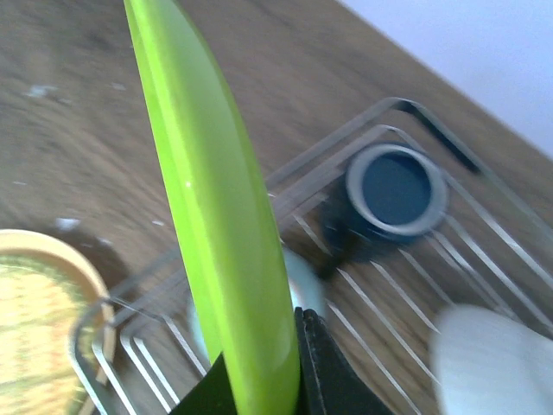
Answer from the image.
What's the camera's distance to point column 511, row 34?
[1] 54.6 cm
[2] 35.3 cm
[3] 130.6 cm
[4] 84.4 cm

[2] 35.3 cm

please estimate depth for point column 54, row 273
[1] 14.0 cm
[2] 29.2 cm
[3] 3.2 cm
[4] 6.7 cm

[2] 29.2 cm

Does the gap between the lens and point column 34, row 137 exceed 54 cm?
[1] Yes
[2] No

[2] No

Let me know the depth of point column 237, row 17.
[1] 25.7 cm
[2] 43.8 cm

[2] 43.8 cm

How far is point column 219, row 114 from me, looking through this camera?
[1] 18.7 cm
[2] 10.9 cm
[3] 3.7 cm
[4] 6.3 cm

[4] 6.3 cm

